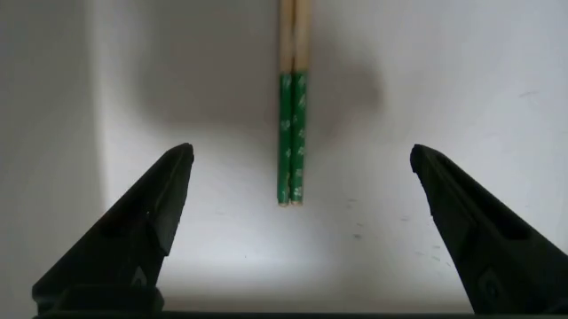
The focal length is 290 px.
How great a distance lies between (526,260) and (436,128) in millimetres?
113

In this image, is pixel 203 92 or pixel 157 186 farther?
pixel 203 92

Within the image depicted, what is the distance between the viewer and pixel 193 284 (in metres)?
0.189

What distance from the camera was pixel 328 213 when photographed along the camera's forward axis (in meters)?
0.185

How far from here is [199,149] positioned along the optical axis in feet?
0.551

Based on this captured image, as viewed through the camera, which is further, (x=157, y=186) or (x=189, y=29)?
(x=189, y=29)

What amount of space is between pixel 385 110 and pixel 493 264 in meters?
0.104

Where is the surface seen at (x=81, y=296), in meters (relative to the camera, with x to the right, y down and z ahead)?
(-0.040, 0.028, 0.057)

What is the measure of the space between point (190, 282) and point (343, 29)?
0.178 metres

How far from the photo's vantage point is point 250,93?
161mm

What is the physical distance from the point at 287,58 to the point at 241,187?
80 mm

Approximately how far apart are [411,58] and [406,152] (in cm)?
5.4

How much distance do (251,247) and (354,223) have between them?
0.069 m

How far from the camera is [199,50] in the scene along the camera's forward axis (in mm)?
153

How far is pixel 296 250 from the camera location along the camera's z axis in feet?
0.626

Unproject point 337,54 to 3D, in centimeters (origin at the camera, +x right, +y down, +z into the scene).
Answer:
(2.9, -5.6, 15.5)

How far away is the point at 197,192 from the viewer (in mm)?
175

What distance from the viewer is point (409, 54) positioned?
156mm

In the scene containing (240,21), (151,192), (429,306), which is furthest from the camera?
(429,306)

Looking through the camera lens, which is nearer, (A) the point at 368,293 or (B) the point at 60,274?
(B) the point at 60,274

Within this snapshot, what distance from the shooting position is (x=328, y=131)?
16.8 centimetres

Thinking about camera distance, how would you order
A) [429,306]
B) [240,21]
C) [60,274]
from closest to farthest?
[60,274] → [240,21] → [429,306]

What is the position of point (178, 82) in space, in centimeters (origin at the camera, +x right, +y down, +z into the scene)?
(-5.6, -4.1, 15.6)
